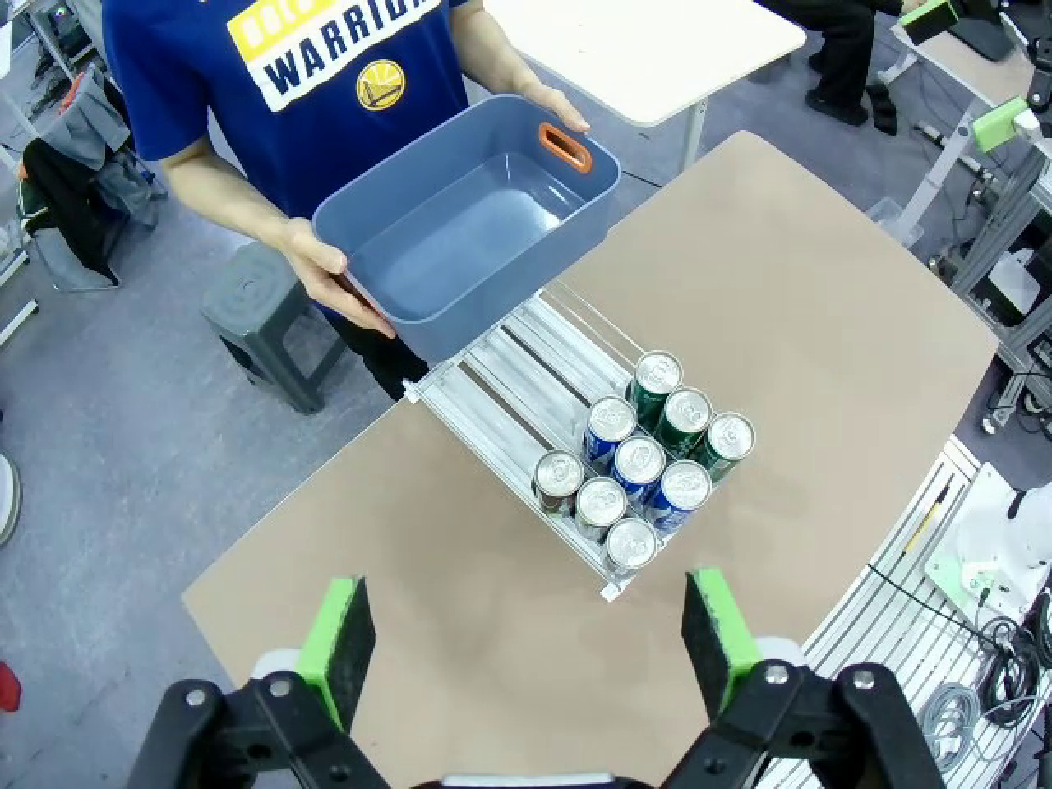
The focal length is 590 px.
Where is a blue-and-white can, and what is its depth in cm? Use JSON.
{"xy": [684, 489], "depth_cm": 57.8}
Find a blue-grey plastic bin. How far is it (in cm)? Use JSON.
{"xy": [484, 209], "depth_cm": 65.2}
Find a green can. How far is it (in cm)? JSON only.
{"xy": [659, 370], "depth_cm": 54.3}
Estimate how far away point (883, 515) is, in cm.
68.7
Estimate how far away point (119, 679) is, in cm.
141.6
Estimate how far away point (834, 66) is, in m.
1.94
